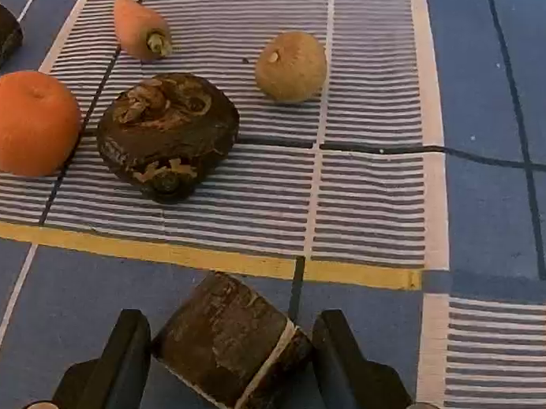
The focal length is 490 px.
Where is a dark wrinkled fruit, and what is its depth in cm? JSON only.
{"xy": [168, 128], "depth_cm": 14.9}
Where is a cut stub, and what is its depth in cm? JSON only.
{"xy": [225, 341], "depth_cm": 10.2}
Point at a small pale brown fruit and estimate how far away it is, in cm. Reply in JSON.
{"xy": [290, 71], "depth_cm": 16.2}
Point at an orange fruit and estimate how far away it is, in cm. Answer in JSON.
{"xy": [28, 114], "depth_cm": 15.8}
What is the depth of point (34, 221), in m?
0.168
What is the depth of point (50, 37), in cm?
22.8
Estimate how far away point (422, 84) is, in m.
0.170
